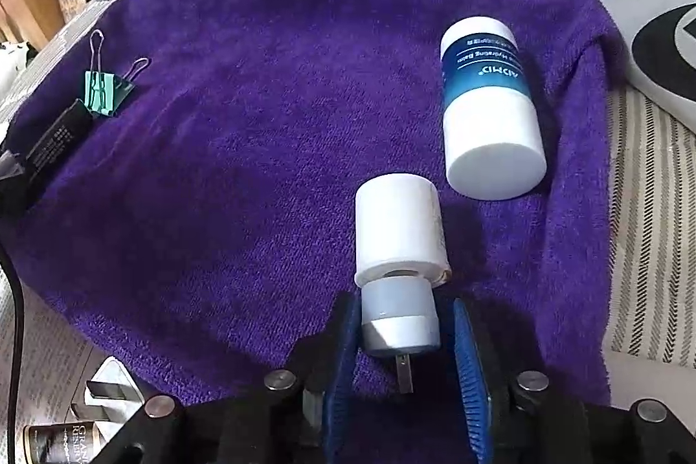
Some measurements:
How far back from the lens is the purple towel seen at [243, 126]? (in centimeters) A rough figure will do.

Approximately 18 cm

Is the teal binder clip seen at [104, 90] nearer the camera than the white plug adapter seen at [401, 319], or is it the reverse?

The white plug adapter

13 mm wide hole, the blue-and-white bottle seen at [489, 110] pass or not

No

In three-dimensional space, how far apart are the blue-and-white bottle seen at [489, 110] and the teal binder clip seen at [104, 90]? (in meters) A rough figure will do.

Approximately 0.23 m

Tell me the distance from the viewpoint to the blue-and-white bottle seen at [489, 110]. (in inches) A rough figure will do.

Approximately 5 in

